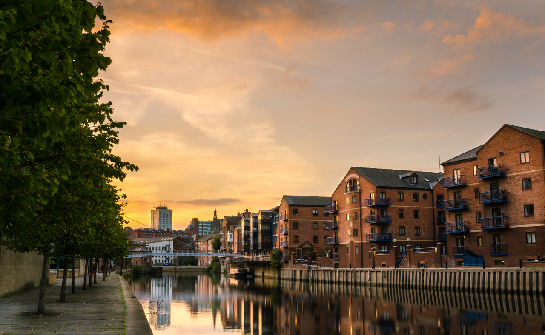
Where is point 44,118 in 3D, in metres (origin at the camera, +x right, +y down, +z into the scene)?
(-3.35, -0.72, 6.72)

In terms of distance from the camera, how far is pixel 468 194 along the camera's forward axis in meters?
55.4

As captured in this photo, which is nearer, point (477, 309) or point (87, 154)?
point (87, 154)

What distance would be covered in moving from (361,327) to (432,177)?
5651 cm

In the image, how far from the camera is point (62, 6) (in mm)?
6945

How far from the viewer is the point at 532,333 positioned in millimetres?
22719

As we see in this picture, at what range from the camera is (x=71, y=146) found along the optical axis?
10.5 m

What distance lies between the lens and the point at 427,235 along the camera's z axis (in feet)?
230

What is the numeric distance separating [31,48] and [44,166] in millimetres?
2599

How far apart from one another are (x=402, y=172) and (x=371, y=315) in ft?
159

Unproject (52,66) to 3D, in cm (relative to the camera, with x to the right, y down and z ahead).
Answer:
(-333, -154, 692)

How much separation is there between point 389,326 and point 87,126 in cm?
2027

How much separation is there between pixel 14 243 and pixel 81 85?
1615cm

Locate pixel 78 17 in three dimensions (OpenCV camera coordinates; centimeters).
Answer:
(-324, -251, 763)

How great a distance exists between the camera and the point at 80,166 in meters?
10.4

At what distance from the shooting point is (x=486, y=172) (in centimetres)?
5028

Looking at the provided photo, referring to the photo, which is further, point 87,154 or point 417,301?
point 417,301

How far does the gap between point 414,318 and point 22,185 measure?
2761 centimetres

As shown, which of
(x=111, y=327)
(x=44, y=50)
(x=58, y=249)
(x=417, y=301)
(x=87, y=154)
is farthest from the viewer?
(x=417, y=301)

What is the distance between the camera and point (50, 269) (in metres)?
48.6

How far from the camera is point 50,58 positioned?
6.78m

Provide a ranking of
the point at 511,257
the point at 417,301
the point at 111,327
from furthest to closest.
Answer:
the point at 511,257
the point at 417,301
the point at 111,327

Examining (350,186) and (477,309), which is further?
(350,186)
